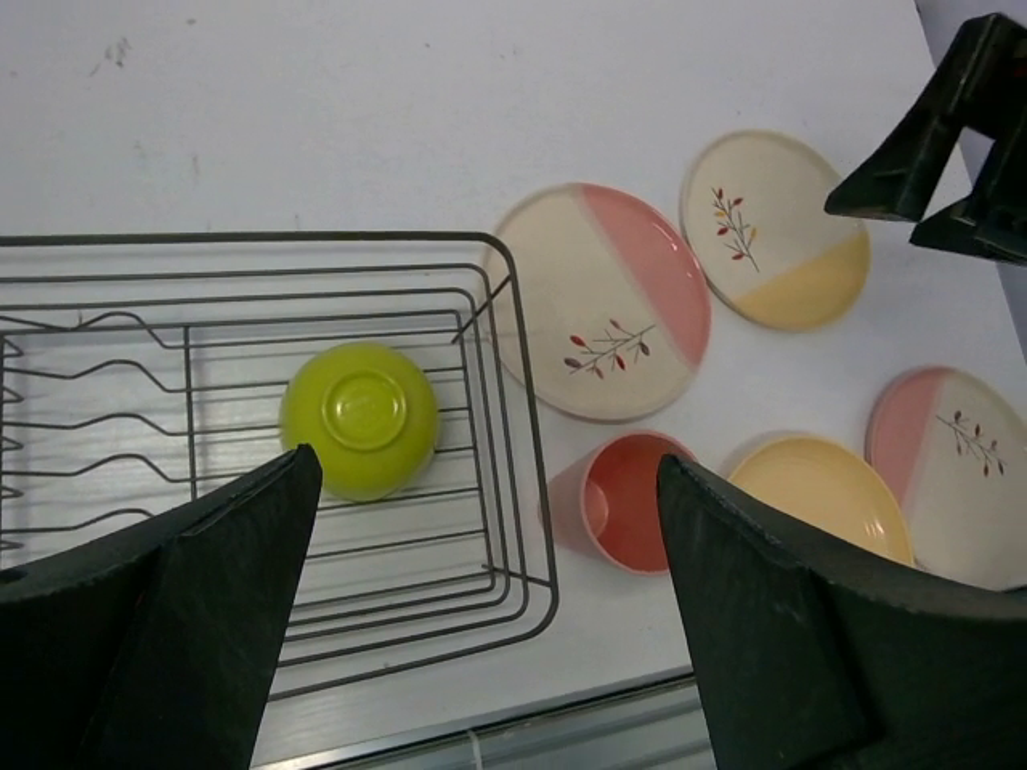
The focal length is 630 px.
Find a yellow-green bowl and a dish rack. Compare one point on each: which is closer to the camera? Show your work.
Yellow-green bowl: at (358, 401), depth ≈ 39.0 cm
Dish rack: at (154, 348), depth ≈ 44.1 cm
Comparison: 39.0 < 44.1
Answer: yellow-green bowl
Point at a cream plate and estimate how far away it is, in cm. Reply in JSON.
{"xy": [807, 477], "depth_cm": 55.1}
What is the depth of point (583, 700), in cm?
46.7
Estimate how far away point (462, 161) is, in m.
0.538
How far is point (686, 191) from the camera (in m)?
0.587
